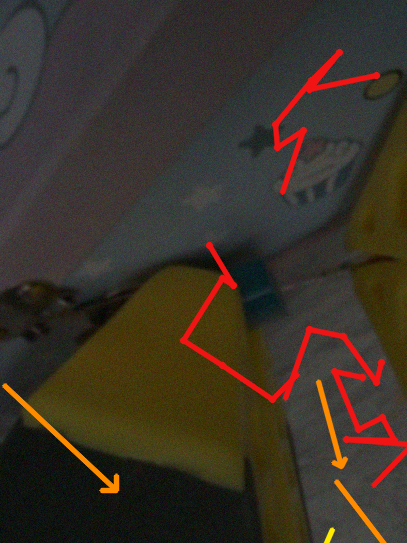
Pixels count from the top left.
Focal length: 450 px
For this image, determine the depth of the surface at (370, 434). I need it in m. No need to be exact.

Somewhere near 0.17 meters.

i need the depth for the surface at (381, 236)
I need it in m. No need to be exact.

It's about 0.08 meters away.

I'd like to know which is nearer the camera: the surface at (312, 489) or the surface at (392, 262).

Closer: the surface at (392, 262)

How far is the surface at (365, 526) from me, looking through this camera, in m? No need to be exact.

It's roughly 0.18 meters from the lens.

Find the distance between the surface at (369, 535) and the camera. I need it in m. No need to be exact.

Roughly 0.18 meters.

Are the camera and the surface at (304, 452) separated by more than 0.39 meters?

no

